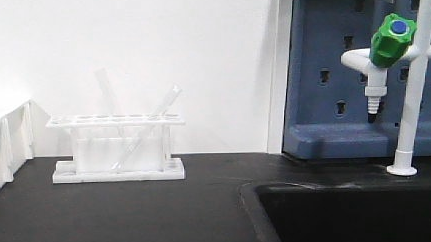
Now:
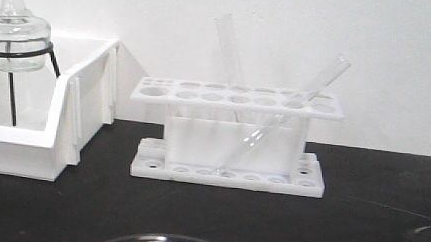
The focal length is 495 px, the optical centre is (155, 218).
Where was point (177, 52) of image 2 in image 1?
[73, 102]
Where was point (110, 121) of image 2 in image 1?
[31, 157]
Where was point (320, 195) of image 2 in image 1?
[183, 177]
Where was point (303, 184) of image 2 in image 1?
[171, 171]
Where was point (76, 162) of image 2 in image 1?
[11, 180]
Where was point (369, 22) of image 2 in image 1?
[196, 68]
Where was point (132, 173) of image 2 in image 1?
[54, 181]
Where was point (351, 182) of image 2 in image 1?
[204, 169]
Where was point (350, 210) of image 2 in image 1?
[203, 182]
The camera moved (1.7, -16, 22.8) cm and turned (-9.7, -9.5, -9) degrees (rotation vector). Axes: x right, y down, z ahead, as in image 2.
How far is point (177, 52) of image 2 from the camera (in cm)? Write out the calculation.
Match in image 1: (73, 102)
Lens distortion: small
With the camera's turn undone = (73, 102) rotated by (9.7, 9.5, 9) degrees = (180, 5)
Disparity in y = 5 - 52 = -47 px
Pixels from centre = 5 - 218 = -213 px
Depth = (focal length * move down - pixels from centre * move ahead) / disparity = (495 * (-16) - (-213) * 22.8) / (-47) = (-7920 - (-4856.4)) / (-47) = -3063.6 / (-47) = 65.2 cm
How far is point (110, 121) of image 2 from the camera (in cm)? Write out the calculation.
Match in image 1: (31, 157)
Lens distortion: small
With the camera's turn undone = (31, 157) rotated by (9.7, 9.5, 9) degrees = (130, 59)
Disparity in y = 59 - 121 = -62 px
Pixels from centre = 59 - 218 = -159 px
Depth = (focal length * move down - pixels from centre * move ahead) / disparity = (495 * (-16) - (-159) * 22.8) / (-62) = (-7920 - (-3625.2)) / (-62) = -4294.8 / (-62) = 69.3 cm
